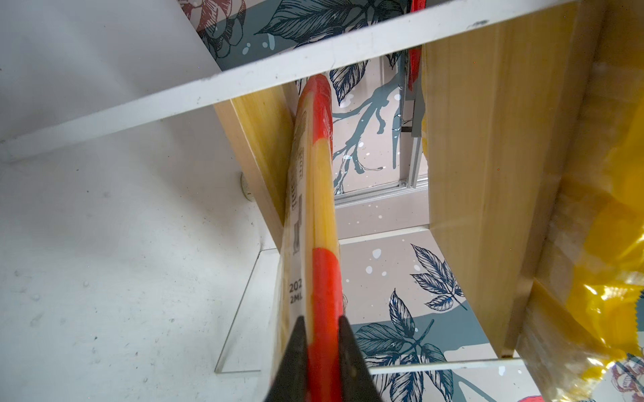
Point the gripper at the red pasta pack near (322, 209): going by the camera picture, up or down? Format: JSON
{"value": "up"}
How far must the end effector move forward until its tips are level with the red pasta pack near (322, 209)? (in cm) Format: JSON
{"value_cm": 3.5}
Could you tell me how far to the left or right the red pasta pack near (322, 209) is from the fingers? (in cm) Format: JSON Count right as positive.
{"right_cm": 0.2}
